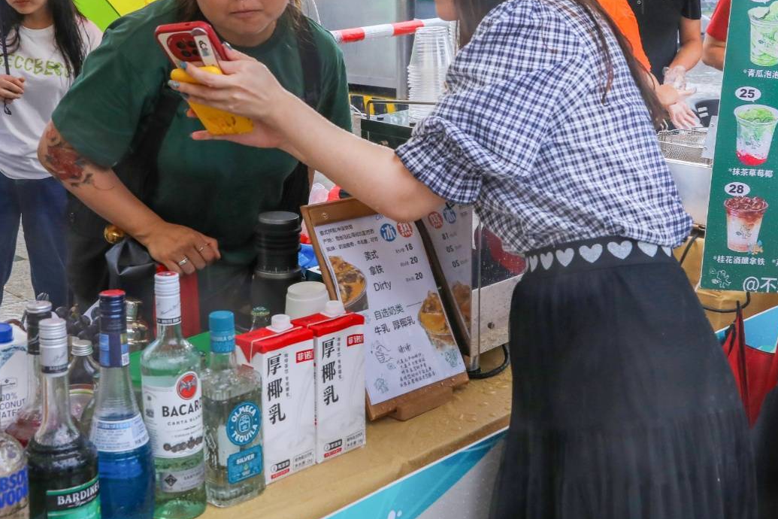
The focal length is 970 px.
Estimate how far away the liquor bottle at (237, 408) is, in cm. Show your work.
Edges: (226, 310), (236, 504)
Real size parallel to the image plane: about 27.4 cm
Apparent size = sqrt((236 - 226)^2 + (504 - 310)^2) = 194 px
Depth = focal length * real size / apparent size = 970 * 27.4 / 194 = 137.0 cm
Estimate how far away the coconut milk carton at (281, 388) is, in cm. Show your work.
Edges: (274, 316), (306, 468)
Real size parallel to the image plane: about 23.2 cm
Apparent size = sqrt((306 - 274)^2 + (468 - 316)^2) = 155 px
Depth = focal length * real size / apparent size = 970 * 23.2 / 155 = 145.2 cm
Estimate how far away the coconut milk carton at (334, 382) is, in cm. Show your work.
Edges: (329, 301), (352, 450)
Real size parallel to the image plane: about 23.9 cm
Apparent size = sqrt((352 - 329)^2 + (450 - 301)^2) = 151 px
Depth = focal length * real size / apparent size = 970 * 23.9 / 151 = 153.5 cm
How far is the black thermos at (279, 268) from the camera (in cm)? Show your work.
Edges: (276, 210), (266, 324)
Real size parallel to the image plane: about 20.8 cm
Apparent size = sqrt((276 - 266)^2 + (324 - 210)^2) = 114 px
Depth = focal length * real size / apparent size = 970 * 20.8 / 114 = 177.0 cm
